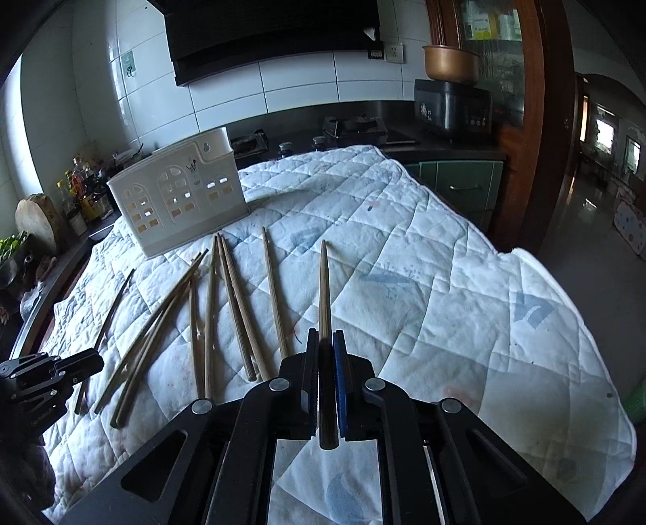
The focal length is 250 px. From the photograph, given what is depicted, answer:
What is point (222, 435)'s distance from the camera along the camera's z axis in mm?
62

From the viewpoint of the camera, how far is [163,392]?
167 mm

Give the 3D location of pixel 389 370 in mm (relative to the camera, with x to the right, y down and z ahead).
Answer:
(50, 71, 171)

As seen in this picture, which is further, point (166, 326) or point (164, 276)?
point (164, 276)

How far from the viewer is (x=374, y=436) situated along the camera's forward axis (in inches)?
2.62

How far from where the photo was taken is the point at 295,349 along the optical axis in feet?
0.639

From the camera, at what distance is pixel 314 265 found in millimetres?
269

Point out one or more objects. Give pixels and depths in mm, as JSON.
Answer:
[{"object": "stove", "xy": [355, 125], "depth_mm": 784}, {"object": "black appliance", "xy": [451, 108], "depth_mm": 629}]

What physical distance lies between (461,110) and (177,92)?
1.185 meters

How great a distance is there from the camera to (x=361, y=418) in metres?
0.069

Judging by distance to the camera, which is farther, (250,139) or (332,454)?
(250,139)

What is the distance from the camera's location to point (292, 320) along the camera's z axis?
0.219 meters

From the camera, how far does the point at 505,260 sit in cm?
21.4

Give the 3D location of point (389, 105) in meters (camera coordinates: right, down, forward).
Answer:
(0.325, -0.818, 0.965)

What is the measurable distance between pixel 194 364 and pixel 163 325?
74 millimetres

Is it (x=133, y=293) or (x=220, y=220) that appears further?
(x=220, y=220)

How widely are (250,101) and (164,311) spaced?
3.478ft

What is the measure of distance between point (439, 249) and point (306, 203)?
21.6cm
